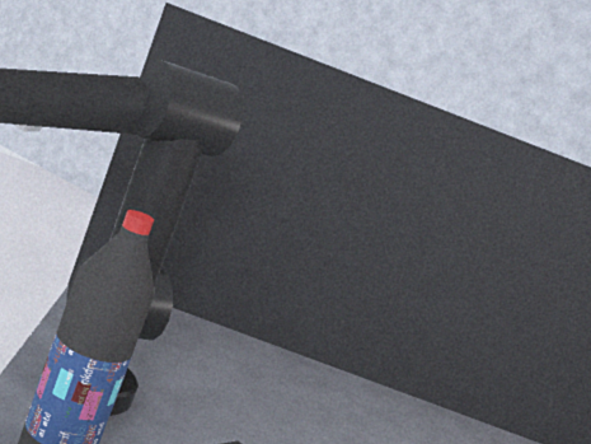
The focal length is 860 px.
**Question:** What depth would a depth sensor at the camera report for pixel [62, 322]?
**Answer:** ~0.929 meters.

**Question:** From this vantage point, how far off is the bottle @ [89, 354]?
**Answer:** ~0.913 meters.

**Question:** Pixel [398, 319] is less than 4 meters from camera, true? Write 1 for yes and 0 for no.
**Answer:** 1

